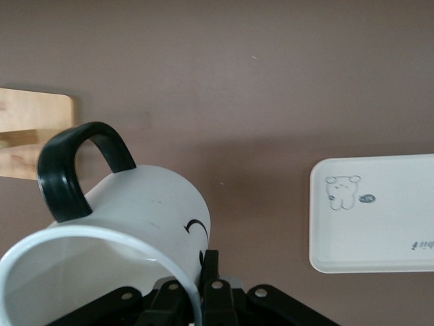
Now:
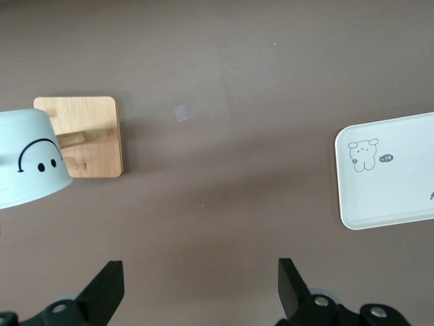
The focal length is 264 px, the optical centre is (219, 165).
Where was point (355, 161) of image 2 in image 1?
[332, 197]
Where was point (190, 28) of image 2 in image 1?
[161, 29]
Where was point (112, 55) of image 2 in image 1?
[73, 49]
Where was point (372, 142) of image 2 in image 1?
[353, 180]
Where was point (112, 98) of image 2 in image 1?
[68, 97]
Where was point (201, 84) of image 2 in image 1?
[168, 93]
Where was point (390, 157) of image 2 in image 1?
[372, 198]
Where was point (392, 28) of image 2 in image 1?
[389, 56]
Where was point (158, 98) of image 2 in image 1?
[120, 102]
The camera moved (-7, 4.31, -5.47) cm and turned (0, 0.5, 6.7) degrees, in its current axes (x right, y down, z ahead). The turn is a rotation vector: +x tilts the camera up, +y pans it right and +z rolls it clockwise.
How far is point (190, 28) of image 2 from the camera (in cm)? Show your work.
In image 1: (161, 29)
Lens distortion: small
Without the rotation = (161, 29) rotated by (0, -0.5, -6.7) degrees = (143, 37)
Disparity in x = 143 − 190 = -47 px
Pixels from centre = 143 − 219 = -76 px
Depth = (focal length × move right − pixels from centre × move ahead) ÷ disparity = (264 × (-7) − (-76) × (-5.47)) ÷ (-47) = (-1848 − 415.72) ÷ (-47) = -2263.72 ÷ (-47) = 48.2 cm
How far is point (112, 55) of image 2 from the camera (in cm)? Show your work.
In image 1: (73, 49)
Lens distortion: small
Without the rotation = (73, 49) rotated by (0, -0.5, -6.7) degrees = (57, 66)
Disparity in x = 57 − 112 = -55 px
Pixels from centre = 57 − 219 = -162 px
Depth = (focal length × move right − pixels from centre × move ahead) ÷ disparity = (264 × (-7) − (-162) × (-5.47)) ÷ (-55) = (-1848 − 886.14) ÷ (-55) = -2734.14 ÷ (-55) = 49.7 cm
